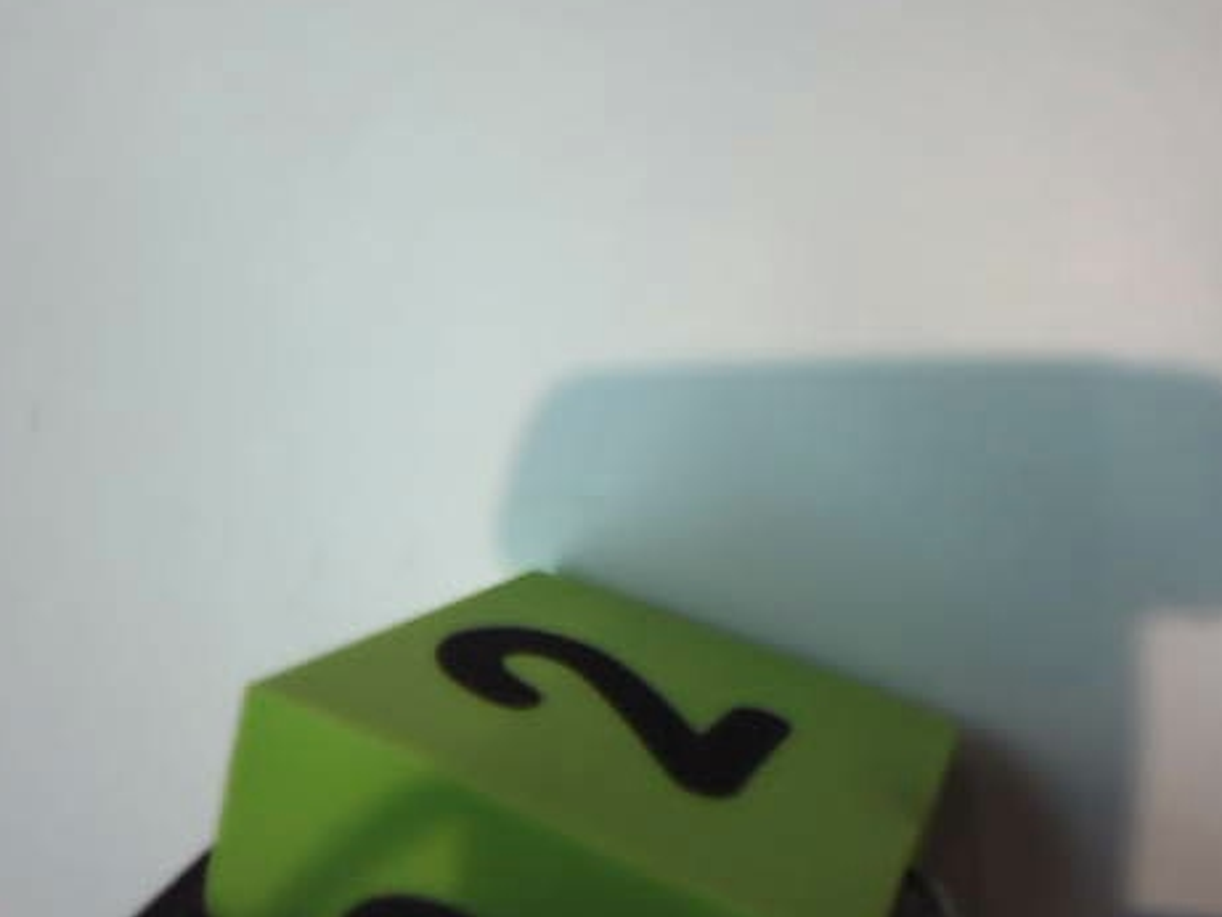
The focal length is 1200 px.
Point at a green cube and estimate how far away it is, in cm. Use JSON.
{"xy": [550, 814], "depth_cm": 7.9}
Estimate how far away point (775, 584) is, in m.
0.129
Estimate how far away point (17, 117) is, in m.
0.156
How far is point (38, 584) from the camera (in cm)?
15.7
